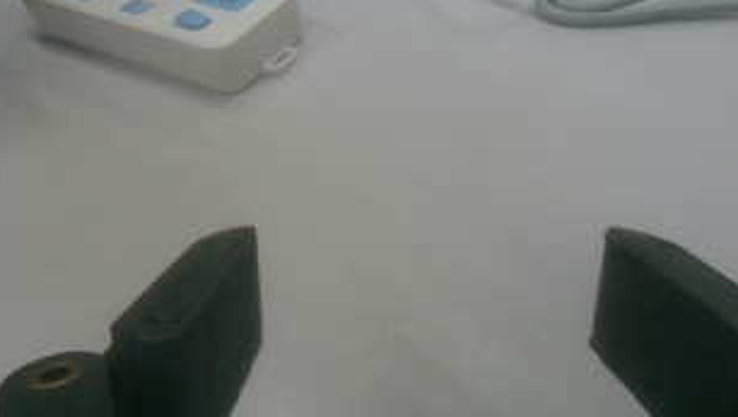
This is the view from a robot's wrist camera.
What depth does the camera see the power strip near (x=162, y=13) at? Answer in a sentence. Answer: The camera is 0.276m from the power strip near (x=162, y=13).
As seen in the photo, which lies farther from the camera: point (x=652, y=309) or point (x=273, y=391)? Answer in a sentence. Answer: The more distant is point (x=273, y=391).
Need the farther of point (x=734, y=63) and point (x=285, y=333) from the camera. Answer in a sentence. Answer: Point (x=734, y=63) lies farther out.
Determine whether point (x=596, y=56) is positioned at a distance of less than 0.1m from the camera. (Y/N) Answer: N
